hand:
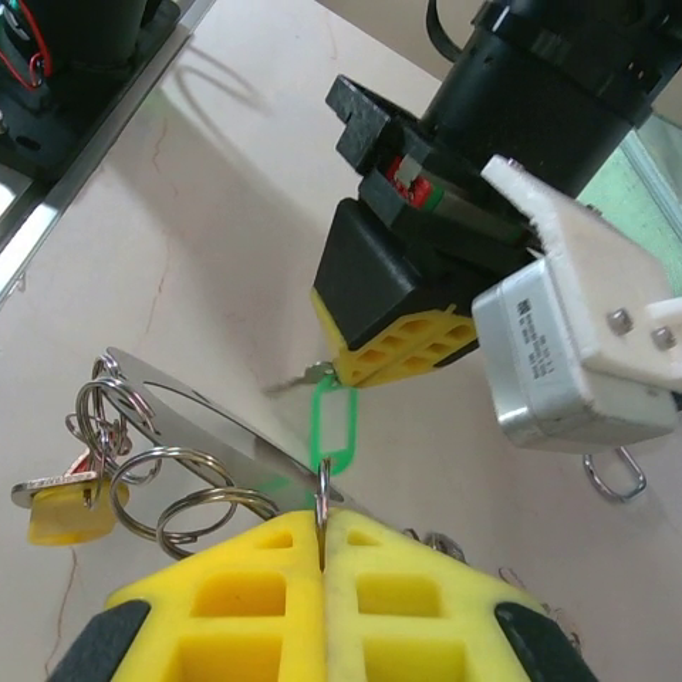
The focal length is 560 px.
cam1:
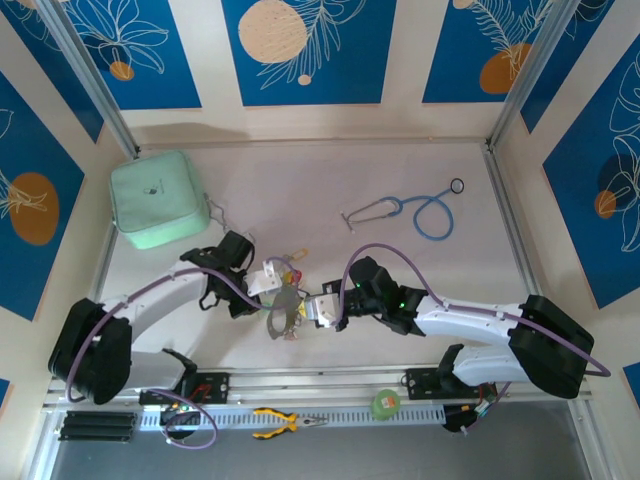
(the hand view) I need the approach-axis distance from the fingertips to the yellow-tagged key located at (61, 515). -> About 3.5 cm
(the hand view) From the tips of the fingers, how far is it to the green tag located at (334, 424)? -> About 17.3 cm
